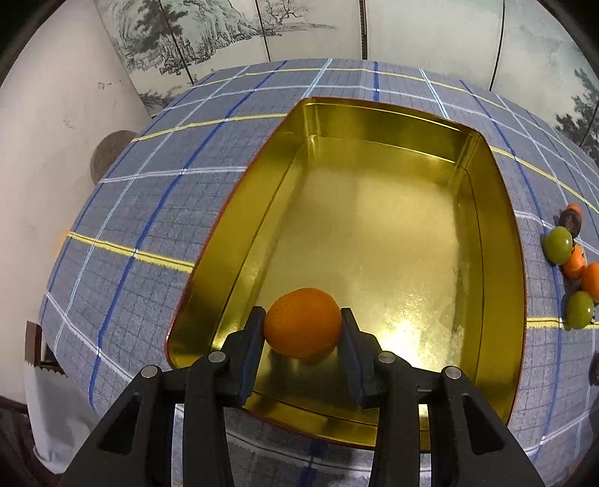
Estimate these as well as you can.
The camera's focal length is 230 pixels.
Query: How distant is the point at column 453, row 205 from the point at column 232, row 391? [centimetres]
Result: 20.2 centimetres
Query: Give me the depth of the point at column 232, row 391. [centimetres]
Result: 6.2 centimetres
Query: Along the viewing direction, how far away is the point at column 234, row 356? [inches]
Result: 3.1 inches
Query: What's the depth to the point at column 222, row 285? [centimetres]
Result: 13.9 centimetres
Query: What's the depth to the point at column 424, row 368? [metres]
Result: 0.114 metres
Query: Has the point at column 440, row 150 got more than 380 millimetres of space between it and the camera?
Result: No
